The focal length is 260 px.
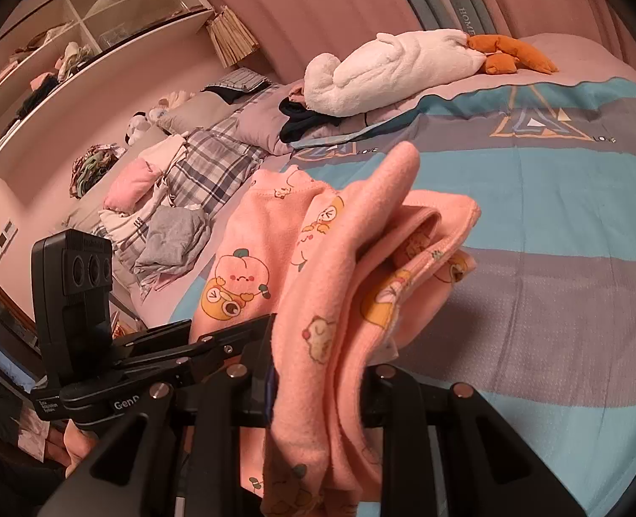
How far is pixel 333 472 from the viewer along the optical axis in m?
0.067

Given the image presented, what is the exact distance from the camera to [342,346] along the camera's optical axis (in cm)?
8.4

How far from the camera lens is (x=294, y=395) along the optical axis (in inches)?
2.71

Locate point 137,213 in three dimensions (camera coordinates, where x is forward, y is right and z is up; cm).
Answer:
(75.6, -64.3, 16.2)

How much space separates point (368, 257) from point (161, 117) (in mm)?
1530

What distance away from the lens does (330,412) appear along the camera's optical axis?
73 mm

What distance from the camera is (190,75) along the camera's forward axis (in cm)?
122.8

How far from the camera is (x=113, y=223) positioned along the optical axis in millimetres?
723

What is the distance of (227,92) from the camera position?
115.7 centimetres

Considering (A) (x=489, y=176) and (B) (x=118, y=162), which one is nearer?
(A) (x=489, y=176)

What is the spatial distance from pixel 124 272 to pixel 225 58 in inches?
58.53

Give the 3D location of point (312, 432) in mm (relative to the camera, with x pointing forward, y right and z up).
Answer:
(67, -1, -54)

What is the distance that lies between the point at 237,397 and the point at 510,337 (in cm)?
23.4

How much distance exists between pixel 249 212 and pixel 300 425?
0.477 ft

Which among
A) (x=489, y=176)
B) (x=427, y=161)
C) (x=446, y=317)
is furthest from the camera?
(x=427, y=161)

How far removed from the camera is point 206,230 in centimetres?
75.2

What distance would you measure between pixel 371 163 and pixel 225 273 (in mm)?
454

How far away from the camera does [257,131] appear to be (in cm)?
94.1

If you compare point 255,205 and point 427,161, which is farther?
point 427,161

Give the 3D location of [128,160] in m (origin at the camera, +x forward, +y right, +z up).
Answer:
(0.922, -0.890, 0.466)

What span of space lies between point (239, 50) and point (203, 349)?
5.886ft

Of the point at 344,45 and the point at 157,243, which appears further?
the point at 344,45

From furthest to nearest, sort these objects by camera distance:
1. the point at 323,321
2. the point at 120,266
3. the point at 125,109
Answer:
1. the point at 125,109
2. the point at 120,266
3. the point at 323,321
